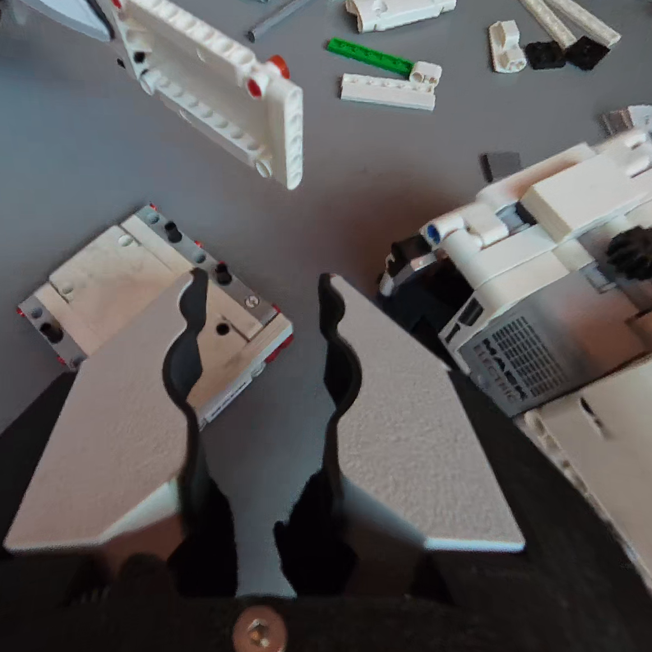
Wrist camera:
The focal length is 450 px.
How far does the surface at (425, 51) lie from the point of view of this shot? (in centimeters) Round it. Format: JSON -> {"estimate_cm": 26}
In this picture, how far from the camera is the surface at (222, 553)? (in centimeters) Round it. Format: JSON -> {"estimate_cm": 16}
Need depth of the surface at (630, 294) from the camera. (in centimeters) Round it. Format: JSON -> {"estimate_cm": 13}
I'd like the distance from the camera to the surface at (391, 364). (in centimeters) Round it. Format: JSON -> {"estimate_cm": 10}
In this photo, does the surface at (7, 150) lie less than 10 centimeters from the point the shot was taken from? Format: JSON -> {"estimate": false}
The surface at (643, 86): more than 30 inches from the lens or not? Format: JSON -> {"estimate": false}
